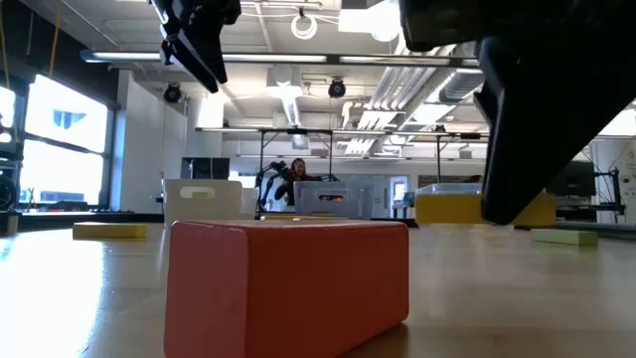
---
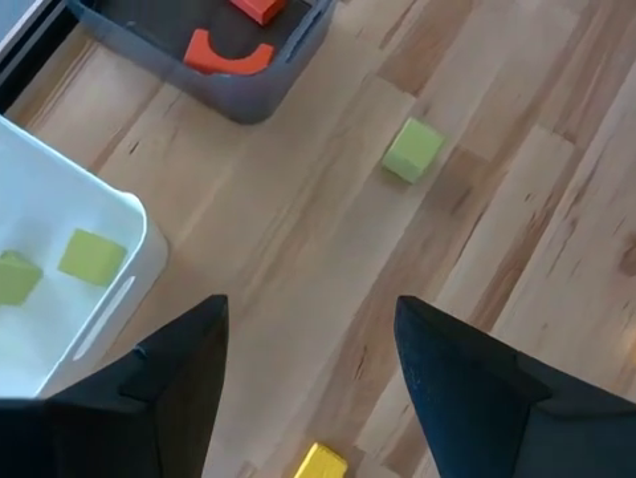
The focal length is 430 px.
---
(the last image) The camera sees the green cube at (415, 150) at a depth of 31.0cm.
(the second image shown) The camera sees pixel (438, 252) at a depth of 32.6cm.
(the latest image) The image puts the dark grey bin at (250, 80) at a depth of 26.5cm.
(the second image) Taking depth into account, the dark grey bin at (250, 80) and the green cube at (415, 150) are 12.4cm apart.
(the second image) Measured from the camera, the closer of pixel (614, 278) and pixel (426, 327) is pixel (426, 327).
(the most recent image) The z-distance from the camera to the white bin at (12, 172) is 30.8cm.
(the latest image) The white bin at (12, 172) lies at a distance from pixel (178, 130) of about 13.1cm.
